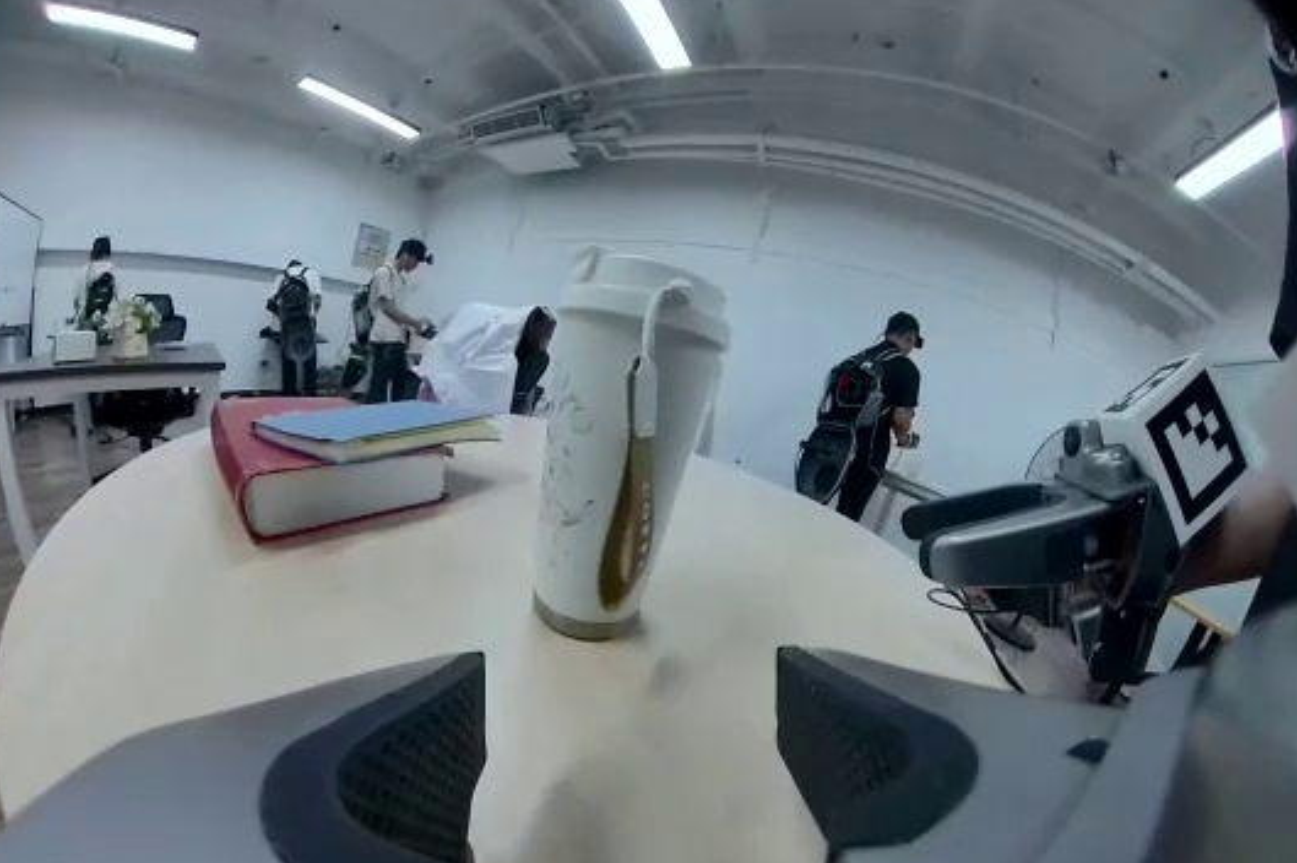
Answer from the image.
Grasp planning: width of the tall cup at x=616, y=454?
~2.8 in
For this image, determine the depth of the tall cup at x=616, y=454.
~6.7 in
